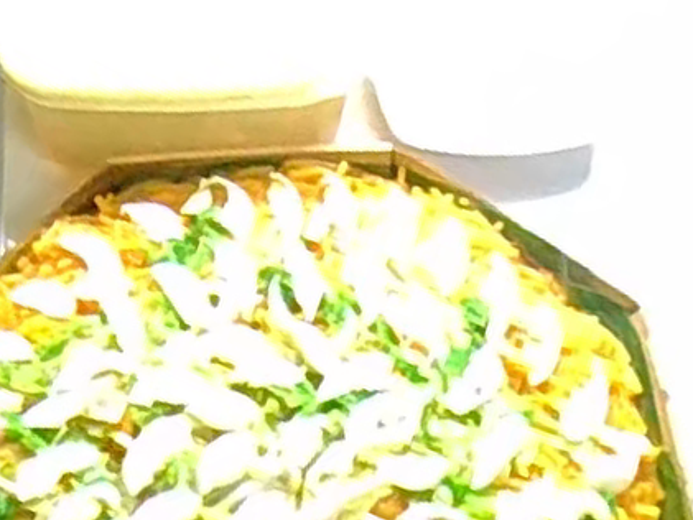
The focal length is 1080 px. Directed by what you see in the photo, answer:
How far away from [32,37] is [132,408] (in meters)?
0.23

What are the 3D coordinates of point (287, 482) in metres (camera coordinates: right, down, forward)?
(-0.030, 0.112, 0.542)

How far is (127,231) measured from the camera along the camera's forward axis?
1.990ft

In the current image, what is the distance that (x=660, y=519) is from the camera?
1.883 ft

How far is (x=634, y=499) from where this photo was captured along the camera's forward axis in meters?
0.57

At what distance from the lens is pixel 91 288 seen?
587 millimetres

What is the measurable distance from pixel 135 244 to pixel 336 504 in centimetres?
18.2

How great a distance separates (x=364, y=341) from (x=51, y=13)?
0.27 metres

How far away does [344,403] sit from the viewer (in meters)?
0.57

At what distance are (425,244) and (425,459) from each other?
0.13m

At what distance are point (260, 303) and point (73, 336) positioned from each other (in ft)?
0.34

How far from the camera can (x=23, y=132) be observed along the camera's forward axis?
26.07 inches

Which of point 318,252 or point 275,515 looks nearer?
point 275,515

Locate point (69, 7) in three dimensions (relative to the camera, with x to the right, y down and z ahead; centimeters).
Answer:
(-16.5, -15.1, 63.2)

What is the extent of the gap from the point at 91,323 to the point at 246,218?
0.10 metres

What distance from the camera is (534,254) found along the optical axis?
2.084 feet

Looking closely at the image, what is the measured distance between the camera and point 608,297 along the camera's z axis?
2.033 ft

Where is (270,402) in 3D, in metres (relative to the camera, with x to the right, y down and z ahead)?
(-0.040, 0.074, 0.560)

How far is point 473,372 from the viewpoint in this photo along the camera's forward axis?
1.893 feet
